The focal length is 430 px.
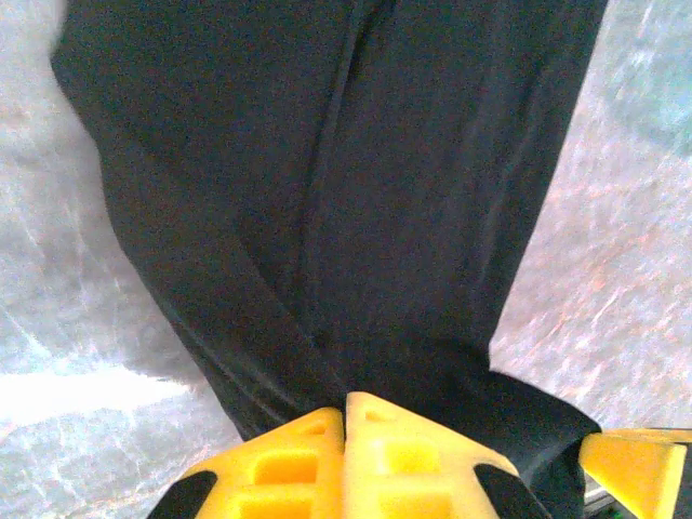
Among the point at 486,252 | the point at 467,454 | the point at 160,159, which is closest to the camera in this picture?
the point at 467,454

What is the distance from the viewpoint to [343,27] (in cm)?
17.9

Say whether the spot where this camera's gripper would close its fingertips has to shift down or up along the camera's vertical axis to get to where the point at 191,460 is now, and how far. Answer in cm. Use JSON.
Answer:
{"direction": "down", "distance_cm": 5.1}

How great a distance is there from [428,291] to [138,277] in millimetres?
144

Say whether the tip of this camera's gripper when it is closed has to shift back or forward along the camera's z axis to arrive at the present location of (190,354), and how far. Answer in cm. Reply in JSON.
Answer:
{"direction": "forward", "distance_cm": 7.4}

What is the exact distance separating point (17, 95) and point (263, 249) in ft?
0.312

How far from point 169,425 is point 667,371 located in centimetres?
47.2

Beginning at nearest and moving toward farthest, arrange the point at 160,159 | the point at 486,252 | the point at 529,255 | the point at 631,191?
the point at 160,159 → the point at 486,252 → the point at 529,255 → the point at 631,191

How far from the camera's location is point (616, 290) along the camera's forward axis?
0.341 m

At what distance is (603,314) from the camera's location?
337mm

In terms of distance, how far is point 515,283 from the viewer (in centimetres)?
27.2

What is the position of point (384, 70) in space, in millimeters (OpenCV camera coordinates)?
(20, -87, 193)

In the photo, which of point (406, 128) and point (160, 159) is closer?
point (160, 159)

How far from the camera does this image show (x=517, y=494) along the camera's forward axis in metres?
0.056

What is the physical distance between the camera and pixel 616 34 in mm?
279

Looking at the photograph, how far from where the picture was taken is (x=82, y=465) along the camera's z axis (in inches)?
6.28

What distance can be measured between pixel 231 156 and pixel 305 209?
38mm

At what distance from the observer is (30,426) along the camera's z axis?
0.148 metres

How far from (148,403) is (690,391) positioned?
55.5 cm

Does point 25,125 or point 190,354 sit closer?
point 25,125

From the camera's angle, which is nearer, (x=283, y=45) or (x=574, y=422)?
(x=283, y=45)

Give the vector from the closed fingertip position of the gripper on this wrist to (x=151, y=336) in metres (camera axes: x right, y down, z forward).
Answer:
(-0.074, -0.005, 0.070)

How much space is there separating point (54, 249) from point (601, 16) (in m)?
0.323

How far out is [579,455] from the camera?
0.638 feet

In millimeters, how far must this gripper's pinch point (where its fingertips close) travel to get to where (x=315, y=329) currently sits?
106

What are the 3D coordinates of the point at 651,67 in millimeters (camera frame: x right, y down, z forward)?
(226, -141, 307)

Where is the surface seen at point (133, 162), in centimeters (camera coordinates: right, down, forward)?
(-7.2, -3.4, 14.8)
